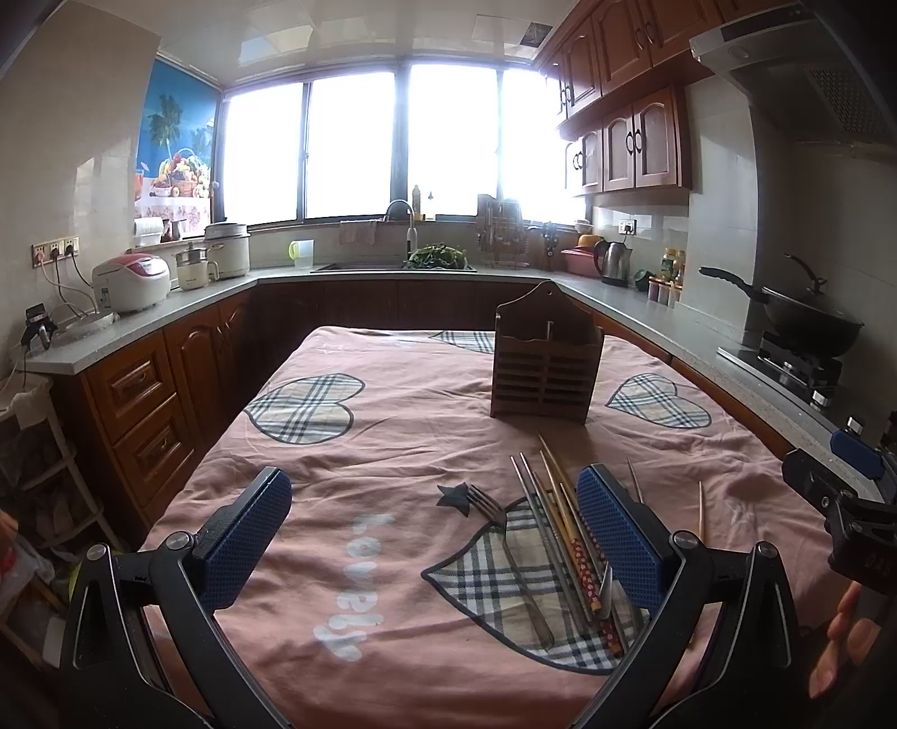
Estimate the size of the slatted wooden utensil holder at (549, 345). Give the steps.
Real span ≈ 19.0 cm
Edge pixels: (543, 416), (552, 282)
Apparent span = √((552 - 543)² + (416 - 282)²) = 134 px
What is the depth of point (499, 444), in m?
0.412
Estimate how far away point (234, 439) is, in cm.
37.9
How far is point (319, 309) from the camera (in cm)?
158.3
